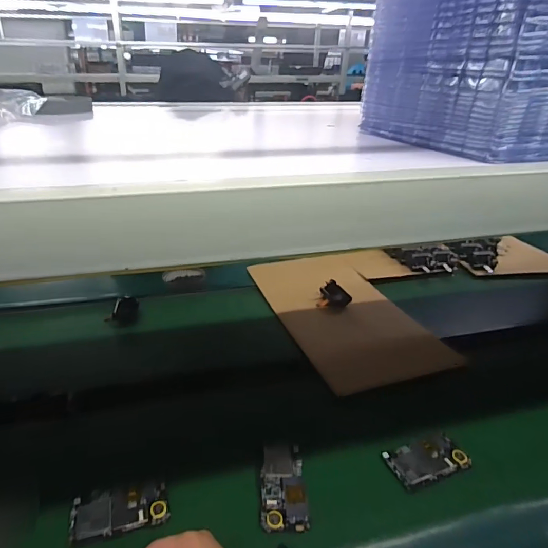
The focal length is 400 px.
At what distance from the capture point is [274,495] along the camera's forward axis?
22.08 inches

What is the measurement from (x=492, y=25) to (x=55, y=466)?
2.441ft

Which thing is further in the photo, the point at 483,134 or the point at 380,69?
the point at 380,69

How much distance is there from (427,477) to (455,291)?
684 millimetres

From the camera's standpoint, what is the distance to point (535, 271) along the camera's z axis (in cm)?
119.3

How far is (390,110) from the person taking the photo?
433 mm

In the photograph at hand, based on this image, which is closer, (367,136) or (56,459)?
(367,136)

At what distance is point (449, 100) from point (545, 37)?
77 mm

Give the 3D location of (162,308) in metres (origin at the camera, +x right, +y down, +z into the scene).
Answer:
(-0.272, 0.082, 0.941)

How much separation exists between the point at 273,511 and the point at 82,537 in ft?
0.80

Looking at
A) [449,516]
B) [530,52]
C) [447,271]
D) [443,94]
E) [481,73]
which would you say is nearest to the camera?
[530,52]

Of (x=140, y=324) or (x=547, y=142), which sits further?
(x=140, y=324)

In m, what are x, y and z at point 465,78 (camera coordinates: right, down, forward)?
(0.160, -0.166, 0.346)

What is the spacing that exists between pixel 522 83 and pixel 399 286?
0.86m

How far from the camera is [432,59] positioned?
0.37m

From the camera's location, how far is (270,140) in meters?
1.18

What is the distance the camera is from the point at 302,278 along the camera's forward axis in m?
1.07

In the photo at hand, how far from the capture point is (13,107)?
583mm

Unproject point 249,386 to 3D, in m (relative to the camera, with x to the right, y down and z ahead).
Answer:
(-0.053, 0.229, 0.819)

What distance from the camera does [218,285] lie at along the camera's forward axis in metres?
0.99

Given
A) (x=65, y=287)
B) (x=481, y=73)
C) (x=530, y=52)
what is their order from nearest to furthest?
(x=530, y=52), (x=481, y=73), (x=65, y=287)

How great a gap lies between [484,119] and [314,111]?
84.5 centimetres

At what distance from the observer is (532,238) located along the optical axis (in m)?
1.47
